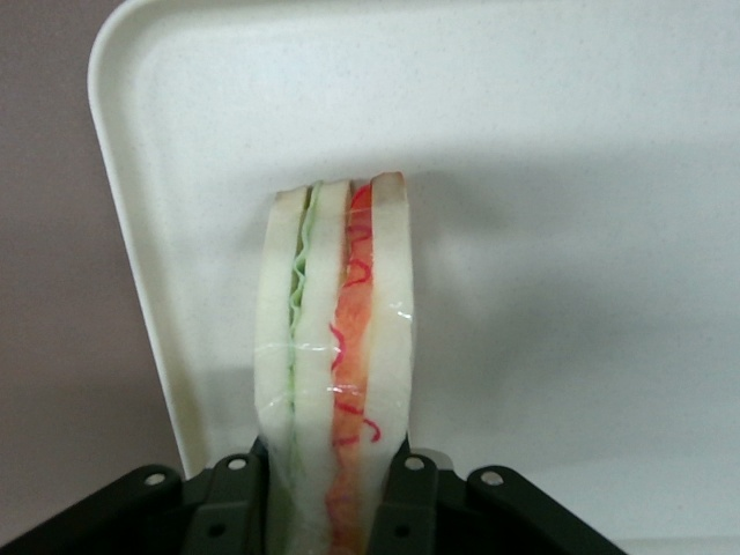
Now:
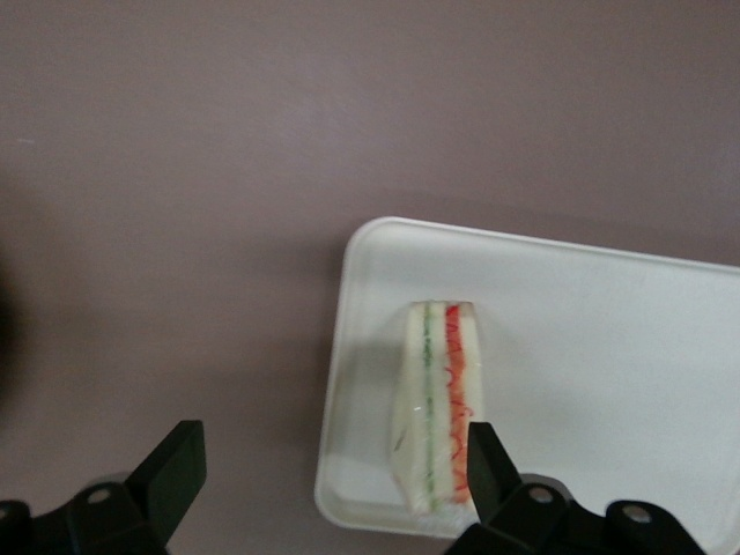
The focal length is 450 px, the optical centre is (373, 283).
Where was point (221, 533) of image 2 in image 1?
out of view
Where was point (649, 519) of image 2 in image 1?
on the gripper
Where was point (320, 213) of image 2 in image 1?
[34, 42]
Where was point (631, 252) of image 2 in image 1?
out of view
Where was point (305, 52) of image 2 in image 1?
out of view
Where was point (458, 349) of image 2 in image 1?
[371, 271]
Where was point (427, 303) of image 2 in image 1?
[308, 189]
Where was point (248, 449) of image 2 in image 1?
hidden
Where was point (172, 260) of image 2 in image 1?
out of view
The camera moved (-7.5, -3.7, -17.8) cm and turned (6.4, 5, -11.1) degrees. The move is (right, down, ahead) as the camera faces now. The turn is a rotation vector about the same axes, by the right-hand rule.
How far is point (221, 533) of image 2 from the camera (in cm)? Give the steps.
In image 1: out of view, so can't triangulate
Depth by eye ≈ 39.2 cm
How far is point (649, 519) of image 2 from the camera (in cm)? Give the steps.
In image 1: it moves with the camera, so can't triangulate
Depth by eye ≈ 9.2 cm
